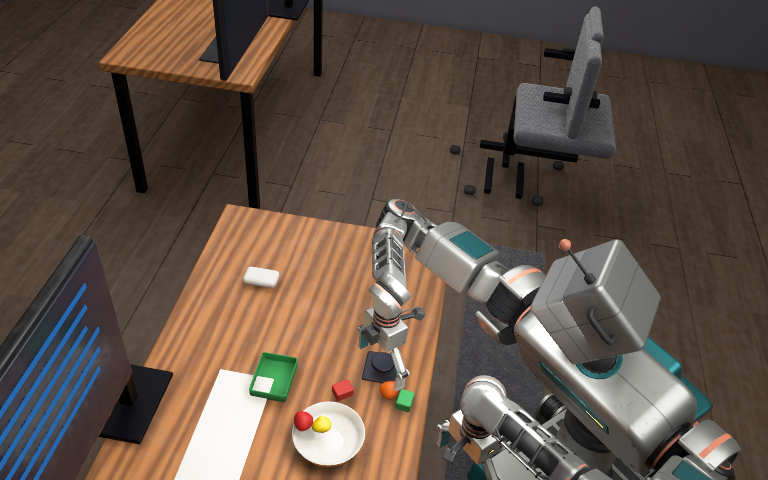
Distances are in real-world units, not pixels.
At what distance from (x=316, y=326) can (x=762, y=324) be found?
2205mm

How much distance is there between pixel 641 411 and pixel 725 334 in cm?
195.1

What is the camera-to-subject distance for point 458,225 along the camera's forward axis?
1.941 meters

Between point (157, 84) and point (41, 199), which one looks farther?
point (157, 84)

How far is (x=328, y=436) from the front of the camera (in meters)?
1.844

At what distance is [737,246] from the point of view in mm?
3630

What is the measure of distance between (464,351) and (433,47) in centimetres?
260.0

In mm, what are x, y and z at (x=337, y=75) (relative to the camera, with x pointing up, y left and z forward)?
(1034, 292, 4578)

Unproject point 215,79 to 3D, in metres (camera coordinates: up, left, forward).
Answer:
(0.675, 0.708, 3.063)

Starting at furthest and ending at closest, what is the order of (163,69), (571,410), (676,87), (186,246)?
(676,87) > (186,246) > (163,69) > (571,410)

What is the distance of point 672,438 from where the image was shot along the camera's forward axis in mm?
1512

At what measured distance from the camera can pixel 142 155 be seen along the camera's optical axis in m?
3.850

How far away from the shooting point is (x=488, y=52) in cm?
492.7

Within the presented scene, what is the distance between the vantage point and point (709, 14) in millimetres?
4788

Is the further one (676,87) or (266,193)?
(676,87)

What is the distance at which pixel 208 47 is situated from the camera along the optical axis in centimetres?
322.9

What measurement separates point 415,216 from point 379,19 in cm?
360.1

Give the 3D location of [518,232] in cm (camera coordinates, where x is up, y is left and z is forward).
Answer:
(3.7, -66.4, 359.8)

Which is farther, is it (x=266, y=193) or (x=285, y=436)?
(x=266, y=193)

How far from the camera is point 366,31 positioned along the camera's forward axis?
5032 mm

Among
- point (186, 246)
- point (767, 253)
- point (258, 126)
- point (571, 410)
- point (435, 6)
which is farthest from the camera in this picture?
point (435, 6)

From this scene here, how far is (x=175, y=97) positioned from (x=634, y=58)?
306.0 centimetres

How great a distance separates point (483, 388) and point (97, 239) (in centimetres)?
252.5
